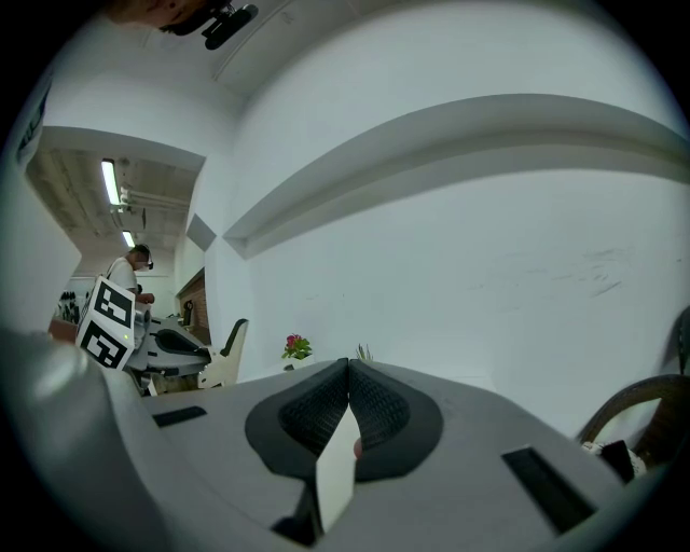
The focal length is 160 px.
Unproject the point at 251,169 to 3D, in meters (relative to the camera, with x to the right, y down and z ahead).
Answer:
(-0.513, -0.584, 0.712)

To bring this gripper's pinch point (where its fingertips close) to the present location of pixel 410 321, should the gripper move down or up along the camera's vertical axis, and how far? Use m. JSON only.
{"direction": "down", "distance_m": 0.083}

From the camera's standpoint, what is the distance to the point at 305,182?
58.3 cm

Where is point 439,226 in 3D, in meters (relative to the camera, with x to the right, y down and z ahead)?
(0.274, -0.151, 0.434)

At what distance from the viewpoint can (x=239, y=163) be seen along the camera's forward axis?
82.3 cm

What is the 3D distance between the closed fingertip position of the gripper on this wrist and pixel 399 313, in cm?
43.0

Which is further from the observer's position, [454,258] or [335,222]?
[335,222]

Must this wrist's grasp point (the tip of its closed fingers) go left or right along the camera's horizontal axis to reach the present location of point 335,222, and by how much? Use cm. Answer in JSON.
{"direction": "left", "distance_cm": 3.6}

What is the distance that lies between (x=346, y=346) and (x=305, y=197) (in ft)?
2.186

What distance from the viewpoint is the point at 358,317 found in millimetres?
569

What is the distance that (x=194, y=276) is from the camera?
1665 mm

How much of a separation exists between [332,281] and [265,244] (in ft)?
1.745

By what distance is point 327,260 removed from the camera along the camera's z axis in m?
0.643

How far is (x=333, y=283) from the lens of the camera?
0.626m

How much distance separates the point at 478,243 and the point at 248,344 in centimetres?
129.6

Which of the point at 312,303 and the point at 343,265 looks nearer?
the point at 343,265

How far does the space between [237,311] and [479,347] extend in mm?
1230

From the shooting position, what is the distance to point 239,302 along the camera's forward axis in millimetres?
960

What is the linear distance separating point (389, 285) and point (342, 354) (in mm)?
329

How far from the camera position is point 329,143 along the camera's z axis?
43.7 centimetres

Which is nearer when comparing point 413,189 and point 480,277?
point 480,277

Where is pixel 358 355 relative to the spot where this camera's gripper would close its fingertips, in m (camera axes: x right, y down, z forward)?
(0.050, 0.232, 0.460)

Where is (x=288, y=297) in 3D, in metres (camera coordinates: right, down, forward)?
(-0.285, 0.094, 0.768)

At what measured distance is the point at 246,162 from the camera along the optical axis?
0.764 metres

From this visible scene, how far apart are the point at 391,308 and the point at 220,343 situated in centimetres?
111.6

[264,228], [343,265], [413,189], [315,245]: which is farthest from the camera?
[264,228]

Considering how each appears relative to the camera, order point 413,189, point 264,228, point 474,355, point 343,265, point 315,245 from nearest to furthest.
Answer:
1. point 474,355
2. point 413,189
3. point 343,265
4. point 315,245
5. point 264,228
